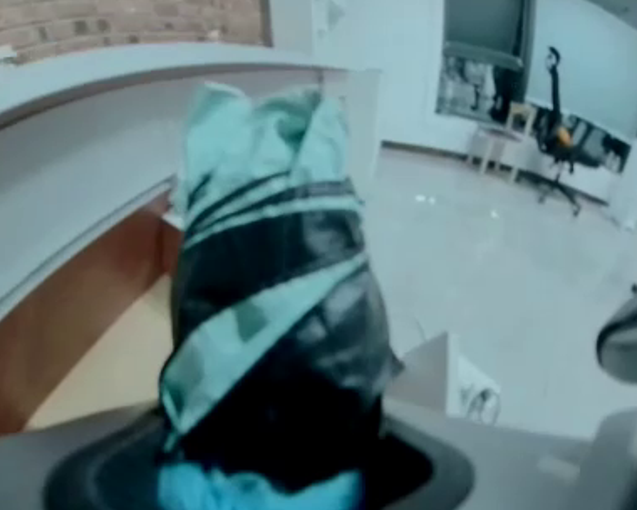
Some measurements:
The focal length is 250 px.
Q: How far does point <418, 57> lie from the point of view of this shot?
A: approx. 196 centimeters
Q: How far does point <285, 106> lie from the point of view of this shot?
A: approx. 8 centimeters
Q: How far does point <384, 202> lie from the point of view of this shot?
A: approx. 156 centimeters
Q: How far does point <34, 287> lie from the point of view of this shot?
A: approx. 9 centimeters
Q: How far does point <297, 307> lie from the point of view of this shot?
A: approx. 7 centimeters
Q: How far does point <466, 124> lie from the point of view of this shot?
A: approx. 224 centimeters
